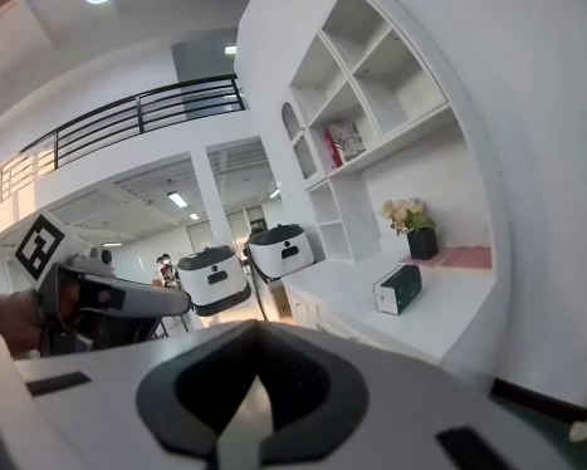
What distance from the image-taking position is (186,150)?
2.05 meters

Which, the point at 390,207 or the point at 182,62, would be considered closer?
the point at 390,207

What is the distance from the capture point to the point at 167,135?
1.96 meters

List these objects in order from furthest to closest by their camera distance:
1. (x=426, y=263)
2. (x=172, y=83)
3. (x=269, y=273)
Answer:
(x=172, y=83)
(x=269, y=273)
(x=426, y=263)

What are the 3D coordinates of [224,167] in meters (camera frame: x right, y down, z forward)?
(-1.285, -1.284, 3.307)

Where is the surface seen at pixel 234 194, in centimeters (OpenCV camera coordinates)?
(-146.8, -103.3, 453.3)

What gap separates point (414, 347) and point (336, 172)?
86.0 centimetres

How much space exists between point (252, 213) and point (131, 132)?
3.40 meters

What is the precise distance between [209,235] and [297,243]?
12.653ft

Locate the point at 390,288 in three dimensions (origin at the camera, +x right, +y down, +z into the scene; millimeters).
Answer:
(271, 147, 505)

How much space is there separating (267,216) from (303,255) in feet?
10.96

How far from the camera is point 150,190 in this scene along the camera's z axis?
293.5 cm

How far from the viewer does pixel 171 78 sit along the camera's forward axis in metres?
2.24

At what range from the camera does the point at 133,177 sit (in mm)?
2309

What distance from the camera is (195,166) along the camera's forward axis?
2.10 m

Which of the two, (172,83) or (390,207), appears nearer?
(390,207)

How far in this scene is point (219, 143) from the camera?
7.340ft

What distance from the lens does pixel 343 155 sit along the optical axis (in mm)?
995

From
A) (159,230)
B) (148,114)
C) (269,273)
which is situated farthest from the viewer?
(159,230)

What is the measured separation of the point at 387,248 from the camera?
1135 mm

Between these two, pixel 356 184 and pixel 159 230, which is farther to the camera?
pixel 159 230

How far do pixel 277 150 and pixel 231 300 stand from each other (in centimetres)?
168.8

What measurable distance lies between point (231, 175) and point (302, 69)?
312.6 cm
